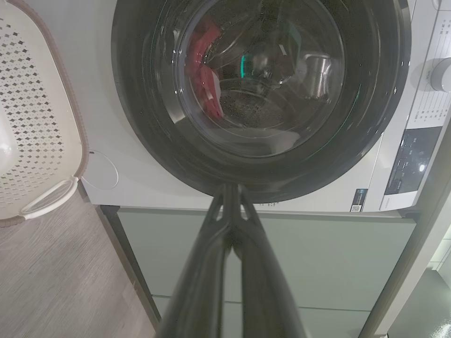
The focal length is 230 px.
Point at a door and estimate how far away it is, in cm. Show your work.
Position in the image: (375, 70)
Edge pixels: (121, 101), (398, 101)
Size in the image = 398 - 121 = 277 px
Physical size ~ 50.8 cm
Distance = focal length * physical size / size in the image = 230 * 50.8 / 277 = 42.2 cm
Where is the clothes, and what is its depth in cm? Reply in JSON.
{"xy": [203, 70], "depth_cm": 52.9}
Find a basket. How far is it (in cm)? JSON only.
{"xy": [8, 70], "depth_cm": 39.6}
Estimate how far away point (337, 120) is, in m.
0.442
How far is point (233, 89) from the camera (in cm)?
52.7
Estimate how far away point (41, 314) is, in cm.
51.5
